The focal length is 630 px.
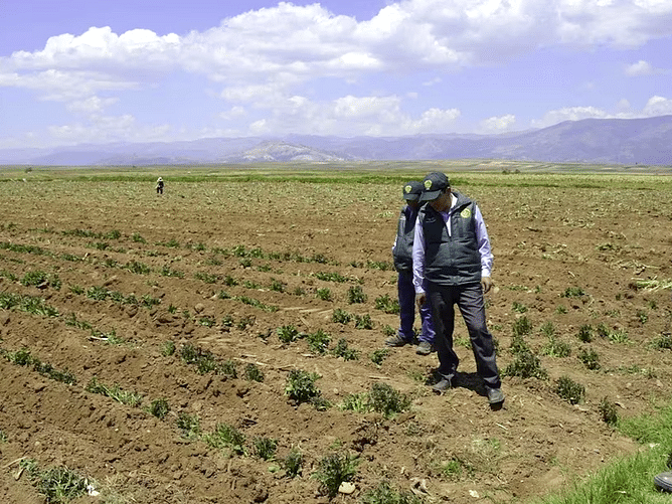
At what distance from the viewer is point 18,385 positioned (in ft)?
22.3

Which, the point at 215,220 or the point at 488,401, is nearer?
the point at 488,401

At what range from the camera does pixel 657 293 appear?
37.8 feet

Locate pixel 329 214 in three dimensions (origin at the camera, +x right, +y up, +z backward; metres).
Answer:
(-0.26, 1.49, -25.24)

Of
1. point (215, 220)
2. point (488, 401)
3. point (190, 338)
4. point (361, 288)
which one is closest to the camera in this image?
point (488, 401)

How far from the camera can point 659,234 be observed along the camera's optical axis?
61.7 feet

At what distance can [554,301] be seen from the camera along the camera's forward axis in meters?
10.8

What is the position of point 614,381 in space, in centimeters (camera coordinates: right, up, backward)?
(322, -150, -729)

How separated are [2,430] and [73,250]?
1047 cm

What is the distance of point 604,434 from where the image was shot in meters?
5.98

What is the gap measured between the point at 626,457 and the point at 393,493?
217 centimetres

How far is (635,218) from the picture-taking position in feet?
76.0

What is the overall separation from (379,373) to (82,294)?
5956mm

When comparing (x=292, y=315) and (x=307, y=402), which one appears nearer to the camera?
(x=307, y=402)

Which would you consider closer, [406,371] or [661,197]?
[406,371]

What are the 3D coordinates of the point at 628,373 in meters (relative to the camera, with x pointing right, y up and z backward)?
(3.51, -1.46, -7.54)

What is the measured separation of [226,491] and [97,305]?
19.2 ft

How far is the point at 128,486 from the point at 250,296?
20.3 ft

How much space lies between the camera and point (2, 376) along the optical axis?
23.1ft

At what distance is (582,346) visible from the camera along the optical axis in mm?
8562

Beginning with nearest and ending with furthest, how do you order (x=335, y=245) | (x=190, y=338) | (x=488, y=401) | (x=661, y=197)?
(x=488, y=401) → (x=190, y=338) → (x=335, y=245) → (x=661, y=197)

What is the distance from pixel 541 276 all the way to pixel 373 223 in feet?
31.8

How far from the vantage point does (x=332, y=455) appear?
17.4ft
